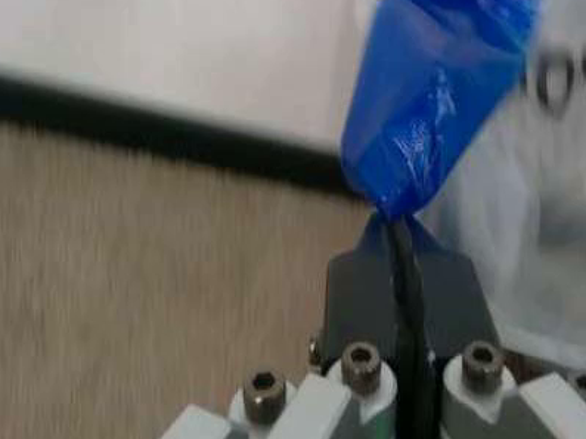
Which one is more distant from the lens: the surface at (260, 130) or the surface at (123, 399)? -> Between the surface at (260, 130) and the surface at (123, 399), the greater distance from the camera belongs to the surface at (260, 130).
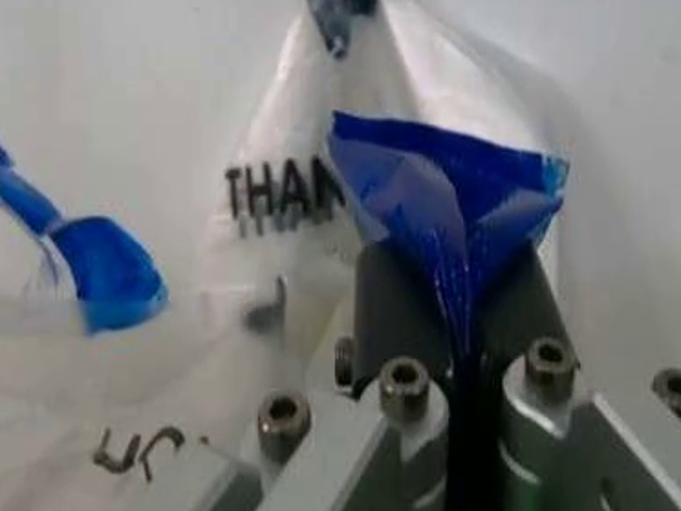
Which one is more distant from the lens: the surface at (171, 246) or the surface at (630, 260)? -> Between the surface at (171, 246) and the surface at (630, 260), the greater distance from the camera belongs to the surface at (171, 246).
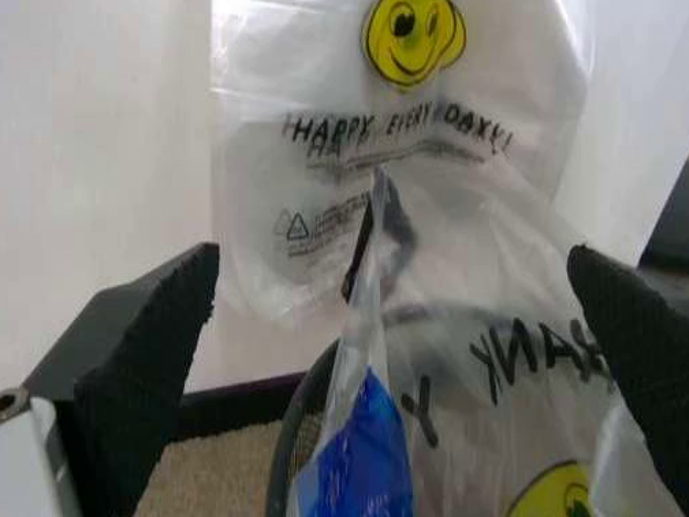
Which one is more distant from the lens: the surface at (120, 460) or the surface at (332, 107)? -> Between the surface at (120, 460) and the surface at (332, 107), the greater distance from the camera belongs to the surface at (332, 107).
